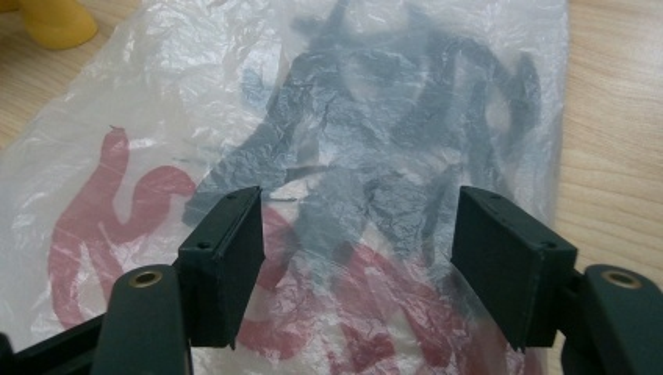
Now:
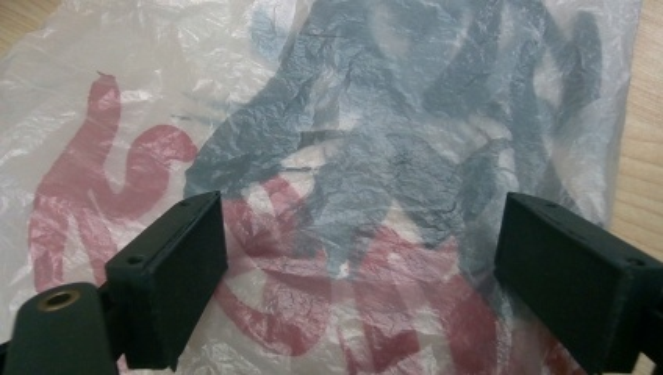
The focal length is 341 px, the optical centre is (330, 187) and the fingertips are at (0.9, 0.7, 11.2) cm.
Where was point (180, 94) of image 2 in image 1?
[181, 140]
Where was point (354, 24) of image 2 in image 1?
[328, 74]
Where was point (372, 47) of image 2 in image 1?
[345, 93]
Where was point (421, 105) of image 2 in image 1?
[389, 138]
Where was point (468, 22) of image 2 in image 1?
[427, 67]
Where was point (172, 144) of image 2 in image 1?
[173, 181]
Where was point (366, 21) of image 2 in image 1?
[339, 71]
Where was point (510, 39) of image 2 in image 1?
[464, 78]
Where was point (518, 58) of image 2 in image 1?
[471, 93]
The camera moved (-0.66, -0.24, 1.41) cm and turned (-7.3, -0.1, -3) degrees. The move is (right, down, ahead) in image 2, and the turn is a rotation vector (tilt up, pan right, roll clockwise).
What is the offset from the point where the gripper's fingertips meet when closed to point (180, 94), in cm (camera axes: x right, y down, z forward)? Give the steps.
Same point in image 1: (181, 140)
Lens distortion: small
Without the rotation = (181, 140) rotated by (7.3, 0.1, 3) degrees = (181, 87)
Disparity in y = 87 - 94 = -7 px, too small to triangulate
Depth ≈ 12.6 cm
Right of the camera = (x - centre x) · depth / focal length = (180 - 330) · 12.6 / 341 = -5.5 cm
Down from the camera = (y - centre y) · depth / focal length = (94 - 187) · 12.6 / 341 = -3.4 cm
From the fingertips = (right, down, depth) - fingertips = (-5.5, -3.4, 12.6) - (0.9, 0.7, 11.2) = (-6.4, -4.1, 1.4) cm
Between the fingers? no
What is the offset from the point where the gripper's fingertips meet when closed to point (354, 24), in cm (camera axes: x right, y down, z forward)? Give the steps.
Same point in image 1: (328, 74)
Lens distortion: small
Without the rotation = (328, 74) rotated by (7.3, 0.1, 3) degrees = (336, 23)
Disparity in x = 336 - 354 = -18 px
Pixels from centre = 336 - 330 = 6 px
Depth = (focal length · move right - pixels from centre · move ahead) / disparity = (341 · (-0.66) - 6 · 1.41) / (-18) = (-225.06 - 8.46) / (-18) = -233.52 / (-18) = 13.0 cm
Right of the camera = (x - centre x) · depth / focal length = (354 - 330) · 13.0 / 341 = 0.9 cm
Down from the camera = (y - centre y) · depth / focal length = (24 - 187) · 13.0 / 341 = -6.2 cm
From the fingertips = (right, down, depth) - fingertips = (0.9, -6.2, 13.0) - (0.9, 0.7, 11.2) = (0.0, -6.9, 1.8) cm
Between the fingers? no
